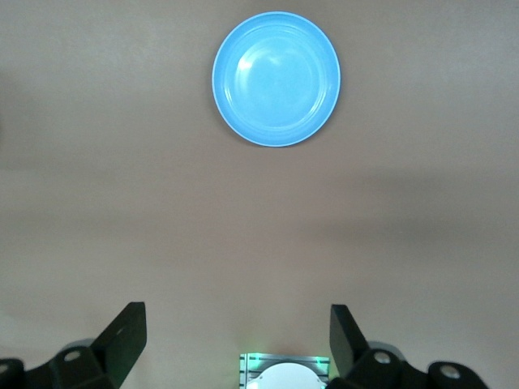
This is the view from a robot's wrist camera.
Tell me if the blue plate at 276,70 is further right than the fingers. Yes
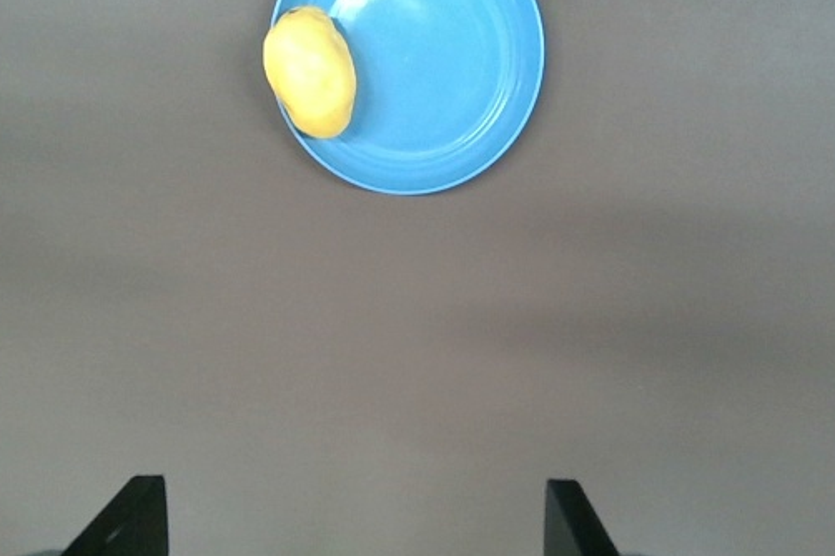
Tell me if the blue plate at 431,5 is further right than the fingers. Yes
